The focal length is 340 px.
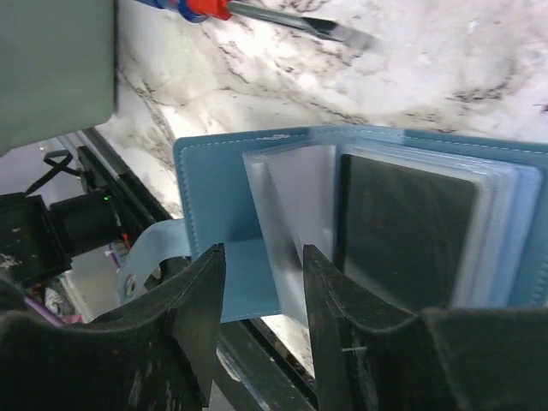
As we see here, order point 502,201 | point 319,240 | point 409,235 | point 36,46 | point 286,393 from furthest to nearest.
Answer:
point 286,393 → point 36,46 → point 319,240 → point 409,235 → point 502,201

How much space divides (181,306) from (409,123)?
10.7cm

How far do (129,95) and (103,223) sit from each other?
0.148 meters

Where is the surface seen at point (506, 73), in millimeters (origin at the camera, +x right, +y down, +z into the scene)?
(73, -43, 105)

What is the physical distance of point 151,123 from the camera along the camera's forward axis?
278 mm

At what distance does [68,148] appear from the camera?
0.452 metres

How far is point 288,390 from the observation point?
0.267m

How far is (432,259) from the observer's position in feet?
0.408

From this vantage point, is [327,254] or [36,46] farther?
[36,46]

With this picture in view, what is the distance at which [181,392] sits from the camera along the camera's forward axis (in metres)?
0.079

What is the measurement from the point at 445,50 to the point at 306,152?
0.061m

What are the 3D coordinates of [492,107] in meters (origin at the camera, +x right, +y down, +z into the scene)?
(0.072, -0.034, 0.111)

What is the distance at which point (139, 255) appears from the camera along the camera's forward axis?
15.7cm

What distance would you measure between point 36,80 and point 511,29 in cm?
28.8

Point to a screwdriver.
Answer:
(282, 19)

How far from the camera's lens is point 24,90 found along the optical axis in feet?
0.789

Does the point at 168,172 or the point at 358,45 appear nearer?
the point at 358,45

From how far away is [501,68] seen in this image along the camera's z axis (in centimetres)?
10.6
